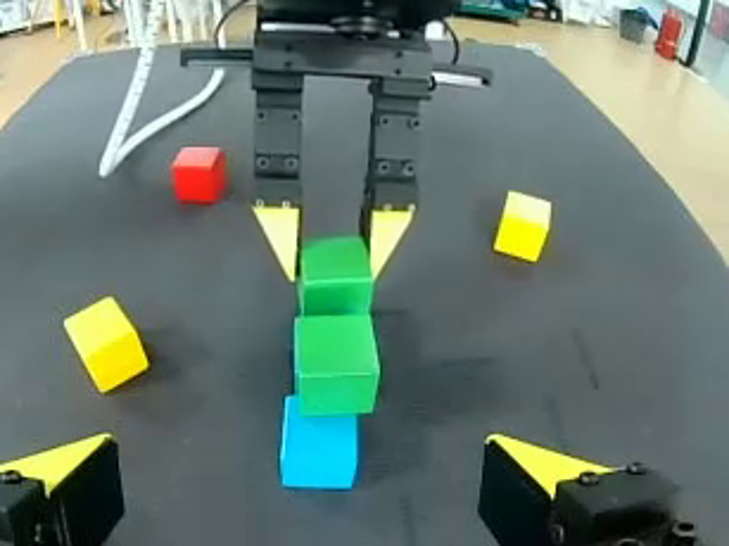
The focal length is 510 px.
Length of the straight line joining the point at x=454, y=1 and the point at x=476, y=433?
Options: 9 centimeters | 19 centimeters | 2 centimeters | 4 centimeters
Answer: 19 centimeters
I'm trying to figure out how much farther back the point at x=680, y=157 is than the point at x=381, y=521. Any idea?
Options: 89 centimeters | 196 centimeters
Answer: 196 centimeters
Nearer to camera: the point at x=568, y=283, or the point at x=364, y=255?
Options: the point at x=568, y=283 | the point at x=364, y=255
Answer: the point at x=364, y=255
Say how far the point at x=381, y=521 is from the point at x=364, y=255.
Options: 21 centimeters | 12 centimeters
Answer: 12 centimeters
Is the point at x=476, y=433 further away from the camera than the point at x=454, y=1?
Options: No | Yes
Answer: Yes
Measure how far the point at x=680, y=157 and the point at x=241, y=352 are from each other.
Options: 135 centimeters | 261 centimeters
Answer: 261 centimeters
